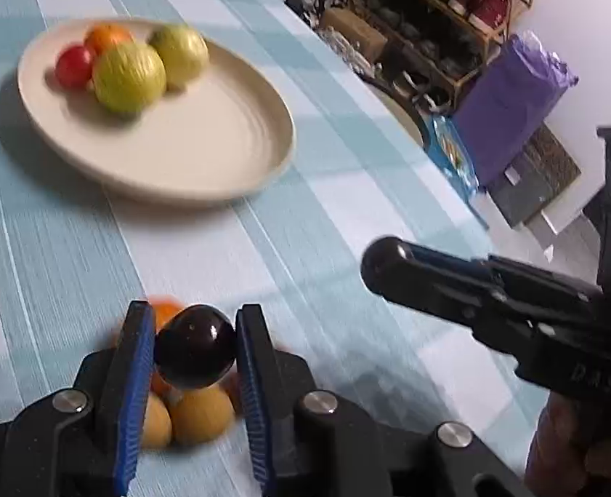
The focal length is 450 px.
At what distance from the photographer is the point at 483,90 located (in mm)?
1444

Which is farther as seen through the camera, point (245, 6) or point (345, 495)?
point (245, 6)

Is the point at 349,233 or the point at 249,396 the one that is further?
the point at 349,233

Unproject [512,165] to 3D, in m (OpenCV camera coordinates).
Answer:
(0.816, -0.287, 1.579)

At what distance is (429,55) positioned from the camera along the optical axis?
1579 mm

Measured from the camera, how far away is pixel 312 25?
5.403ft

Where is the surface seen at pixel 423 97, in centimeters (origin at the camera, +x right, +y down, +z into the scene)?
(48.7, -56.8, 164.8)

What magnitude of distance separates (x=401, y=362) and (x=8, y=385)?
22.3cm

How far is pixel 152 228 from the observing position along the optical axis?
0.239m

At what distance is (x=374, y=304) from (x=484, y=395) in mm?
115

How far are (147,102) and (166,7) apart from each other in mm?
228

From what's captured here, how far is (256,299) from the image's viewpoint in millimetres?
249

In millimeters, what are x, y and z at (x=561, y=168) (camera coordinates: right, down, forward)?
(1004, -262, 1493)

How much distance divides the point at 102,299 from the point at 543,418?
248 millimetres

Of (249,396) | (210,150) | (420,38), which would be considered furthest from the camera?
(420,38)

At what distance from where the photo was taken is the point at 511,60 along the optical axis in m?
1.325

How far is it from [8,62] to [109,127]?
0.105 m

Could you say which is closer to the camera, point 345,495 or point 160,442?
point 345,495

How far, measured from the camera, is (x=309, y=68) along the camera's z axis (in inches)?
18.36

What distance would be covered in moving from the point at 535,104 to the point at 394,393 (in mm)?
1424

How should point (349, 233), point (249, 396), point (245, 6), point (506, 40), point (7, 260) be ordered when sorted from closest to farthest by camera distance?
point (249, 396), point (7, 260), point (349, 233), point (245, 6), point (506, 40)

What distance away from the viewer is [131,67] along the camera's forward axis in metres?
0.239

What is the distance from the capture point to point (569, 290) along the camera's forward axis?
0.200 metres
